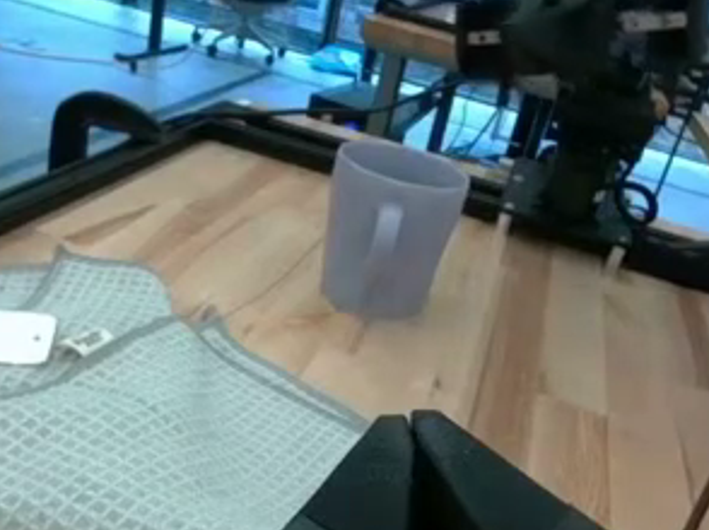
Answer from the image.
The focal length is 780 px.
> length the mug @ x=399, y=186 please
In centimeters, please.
Around 11.7 cm long.
